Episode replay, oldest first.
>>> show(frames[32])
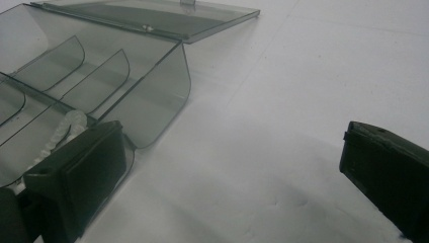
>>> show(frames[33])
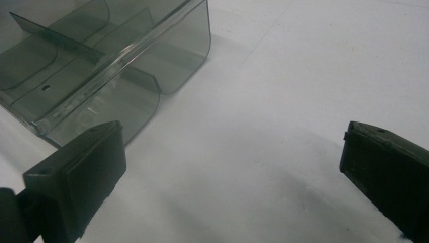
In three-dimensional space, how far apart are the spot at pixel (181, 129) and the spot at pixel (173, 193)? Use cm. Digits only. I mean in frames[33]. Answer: 4.1
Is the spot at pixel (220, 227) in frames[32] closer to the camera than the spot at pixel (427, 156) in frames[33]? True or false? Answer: False
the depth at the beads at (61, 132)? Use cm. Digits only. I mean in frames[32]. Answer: 15.3
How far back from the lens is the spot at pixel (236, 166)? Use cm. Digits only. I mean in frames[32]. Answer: 12.5
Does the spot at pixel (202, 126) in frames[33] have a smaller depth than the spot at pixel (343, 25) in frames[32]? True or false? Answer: True
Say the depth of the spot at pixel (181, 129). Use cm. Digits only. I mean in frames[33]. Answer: 13.8
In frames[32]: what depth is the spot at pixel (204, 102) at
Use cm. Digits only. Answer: 15.8
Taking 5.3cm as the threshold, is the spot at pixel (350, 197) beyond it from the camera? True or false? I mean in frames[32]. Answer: True
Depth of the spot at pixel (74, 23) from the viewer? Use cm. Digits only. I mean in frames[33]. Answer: 20.3
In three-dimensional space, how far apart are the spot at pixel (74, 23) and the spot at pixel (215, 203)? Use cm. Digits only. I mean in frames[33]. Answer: 20.8
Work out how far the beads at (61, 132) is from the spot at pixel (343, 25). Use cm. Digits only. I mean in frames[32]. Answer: 24.9
